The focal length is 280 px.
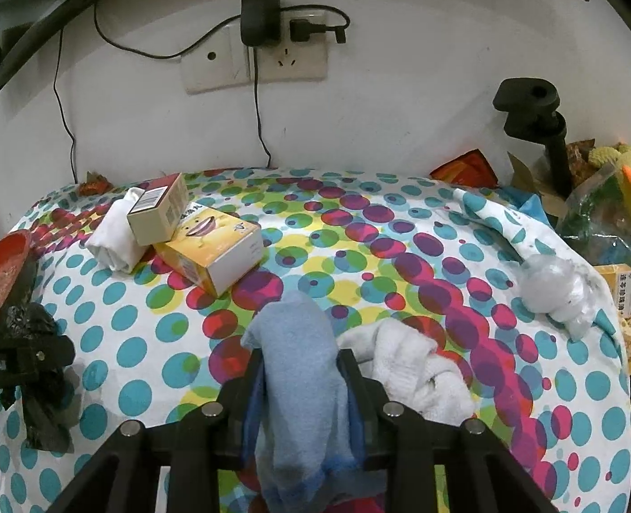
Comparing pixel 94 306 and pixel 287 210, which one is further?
pixel 287 210

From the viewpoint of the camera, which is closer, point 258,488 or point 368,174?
point 258,488

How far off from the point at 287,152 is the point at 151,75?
0.22 meters

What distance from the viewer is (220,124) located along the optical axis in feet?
1.01

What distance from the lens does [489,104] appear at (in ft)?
0.81

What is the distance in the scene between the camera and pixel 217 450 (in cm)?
5.6

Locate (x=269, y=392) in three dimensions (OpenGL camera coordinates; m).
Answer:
(-0.016, -0.048, -0.089)

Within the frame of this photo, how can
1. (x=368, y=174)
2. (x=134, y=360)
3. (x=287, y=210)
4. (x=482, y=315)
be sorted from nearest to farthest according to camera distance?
(x=134, y=360) < (x=482, y=315) < (x=287, y=210) < (x=368, y=174)

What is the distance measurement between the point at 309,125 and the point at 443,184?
17.7cm

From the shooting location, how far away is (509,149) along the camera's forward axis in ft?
0.91

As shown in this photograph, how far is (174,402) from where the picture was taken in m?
0.12

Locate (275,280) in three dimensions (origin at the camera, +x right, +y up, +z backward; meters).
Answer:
(-0.028, -0.016, -0.192)

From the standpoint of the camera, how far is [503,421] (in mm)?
105

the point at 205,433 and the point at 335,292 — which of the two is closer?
the point at 205,433

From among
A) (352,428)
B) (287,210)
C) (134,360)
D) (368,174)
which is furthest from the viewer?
(368,174)

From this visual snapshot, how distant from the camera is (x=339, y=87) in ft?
0.88

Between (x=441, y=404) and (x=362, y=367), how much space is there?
0.117 ft

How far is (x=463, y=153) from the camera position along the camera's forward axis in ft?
0.97

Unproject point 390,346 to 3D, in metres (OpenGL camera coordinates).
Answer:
(0.032, -0.037, -0.108)

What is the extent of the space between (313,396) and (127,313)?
0.533 ft

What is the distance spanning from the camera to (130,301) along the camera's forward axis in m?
0.18

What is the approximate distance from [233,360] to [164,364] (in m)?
0.04

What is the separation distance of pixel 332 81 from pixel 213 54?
0.465 ft
